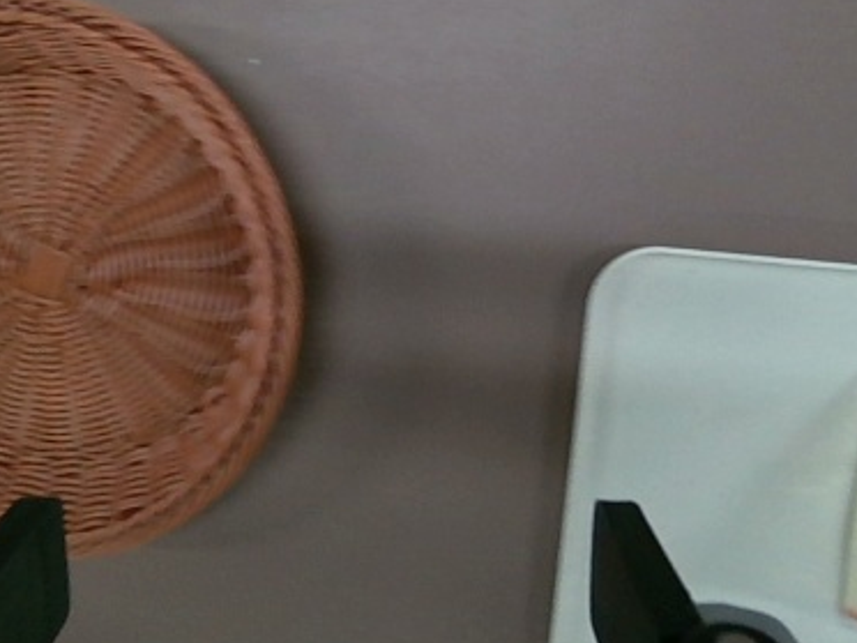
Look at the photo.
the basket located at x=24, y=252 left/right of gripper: Left
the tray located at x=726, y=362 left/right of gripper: Right
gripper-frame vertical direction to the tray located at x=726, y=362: Down
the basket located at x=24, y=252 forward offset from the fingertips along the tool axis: 12.9 in
